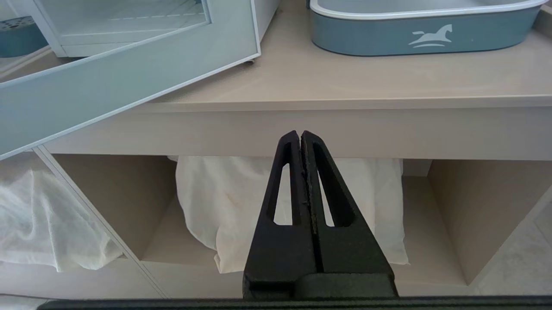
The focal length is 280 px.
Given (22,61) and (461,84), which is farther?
(22,61)

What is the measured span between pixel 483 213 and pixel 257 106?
1.784 ft

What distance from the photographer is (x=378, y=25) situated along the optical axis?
39.0 centimetres

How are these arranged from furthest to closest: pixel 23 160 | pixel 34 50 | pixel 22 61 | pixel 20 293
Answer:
pixel 20 293, pixel 23 160, pixel 34 50, pixel 22 61

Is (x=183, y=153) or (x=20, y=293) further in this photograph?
(x=20, y=293)

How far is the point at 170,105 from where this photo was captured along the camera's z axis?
37.4 cm

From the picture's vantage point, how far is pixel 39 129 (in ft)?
0.954

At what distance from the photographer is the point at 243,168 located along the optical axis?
592 millimetres

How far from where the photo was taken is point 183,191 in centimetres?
64.7

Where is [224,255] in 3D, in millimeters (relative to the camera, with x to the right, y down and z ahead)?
(-133, 250, 695)

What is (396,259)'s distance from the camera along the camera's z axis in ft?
2.218

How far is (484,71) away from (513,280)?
101.3cm

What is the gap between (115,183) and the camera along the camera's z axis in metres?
0.657

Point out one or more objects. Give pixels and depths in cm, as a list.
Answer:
- counter (345, 86): 36.2 cm

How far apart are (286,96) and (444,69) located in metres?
0.217

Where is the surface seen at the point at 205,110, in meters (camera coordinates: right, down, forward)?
(-0.096, -0.060, 0.371)

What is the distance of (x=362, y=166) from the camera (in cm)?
53.6
